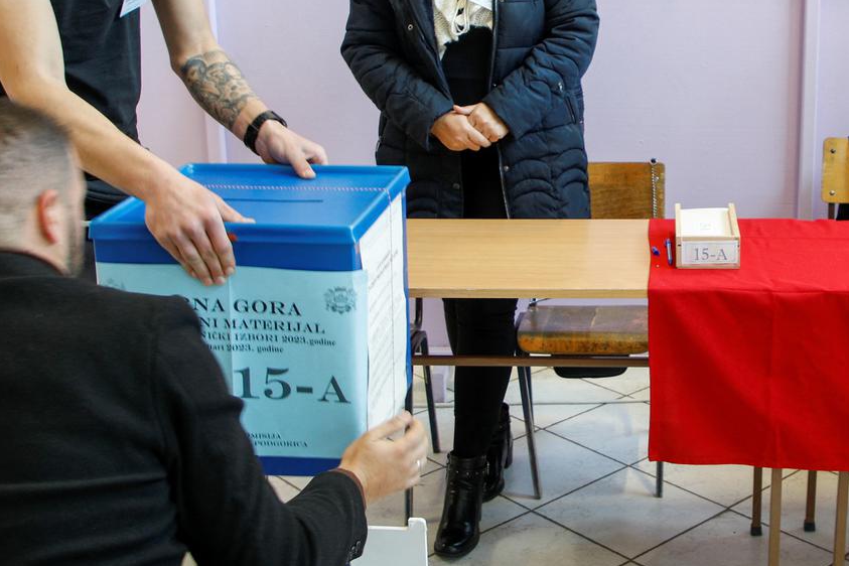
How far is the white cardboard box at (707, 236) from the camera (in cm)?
226.0
